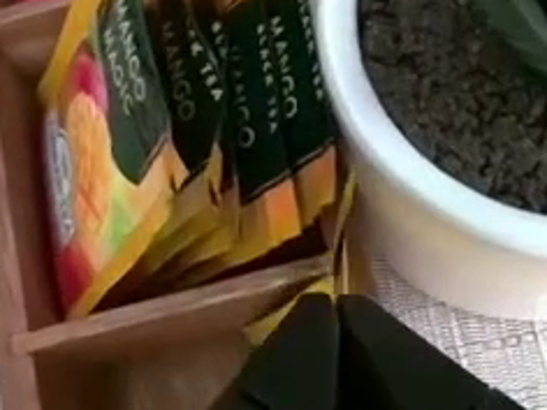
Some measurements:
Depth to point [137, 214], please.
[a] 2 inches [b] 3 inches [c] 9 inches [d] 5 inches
[d]
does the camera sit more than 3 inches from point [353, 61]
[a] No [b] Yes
[b]
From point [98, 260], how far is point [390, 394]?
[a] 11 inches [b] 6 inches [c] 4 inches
[c]
